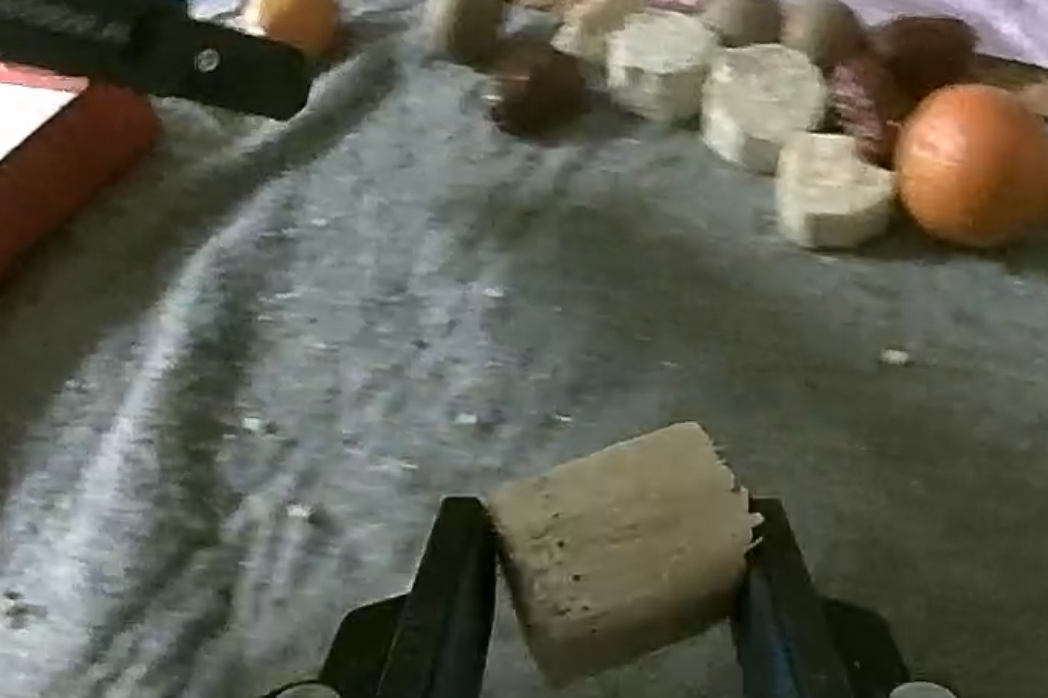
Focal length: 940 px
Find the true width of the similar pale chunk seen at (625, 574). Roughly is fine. Roughly 0.03 meters.
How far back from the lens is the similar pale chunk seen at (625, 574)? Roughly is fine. Roughly 0.10 meters.
